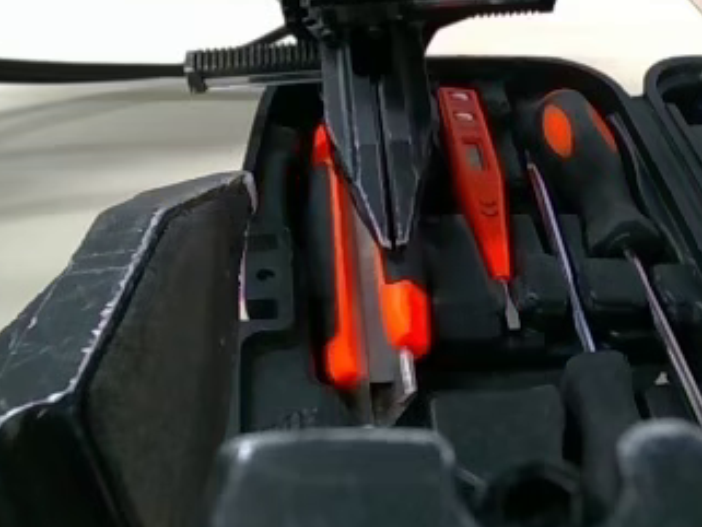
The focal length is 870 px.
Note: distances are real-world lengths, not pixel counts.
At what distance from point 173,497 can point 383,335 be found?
0.159 meters

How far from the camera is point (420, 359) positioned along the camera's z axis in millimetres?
232

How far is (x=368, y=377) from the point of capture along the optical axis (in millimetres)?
222

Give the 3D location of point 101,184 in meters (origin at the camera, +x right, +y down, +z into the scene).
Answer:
(-0.090, -0.029, 0.326)

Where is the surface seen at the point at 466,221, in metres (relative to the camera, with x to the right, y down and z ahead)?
(0.036, -0.013, 0.259)

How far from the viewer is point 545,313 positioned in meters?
0.235

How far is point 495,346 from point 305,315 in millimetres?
53

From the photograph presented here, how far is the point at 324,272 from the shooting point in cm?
25.1

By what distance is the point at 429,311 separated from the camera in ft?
0.770

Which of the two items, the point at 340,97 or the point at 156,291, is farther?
the point at 340,97

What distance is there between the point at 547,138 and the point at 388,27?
2.86 inches

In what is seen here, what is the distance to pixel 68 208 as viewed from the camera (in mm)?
315

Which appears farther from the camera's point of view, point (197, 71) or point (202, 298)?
point (197, 71)

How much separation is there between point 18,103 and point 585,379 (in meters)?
0.260

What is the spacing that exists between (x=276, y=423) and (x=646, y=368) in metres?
0.102

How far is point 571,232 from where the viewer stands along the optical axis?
26.5 cm

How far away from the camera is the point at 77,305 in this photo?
69mm

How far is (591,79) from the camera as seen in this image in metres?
0.313

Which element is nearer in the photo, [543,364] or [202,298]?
[202,298]

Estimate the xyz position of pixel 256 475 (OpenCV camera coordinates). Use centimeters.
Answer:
(-0.5, 1.2, 5.0)

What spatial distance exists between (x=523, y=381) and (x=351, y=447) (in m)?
0.189
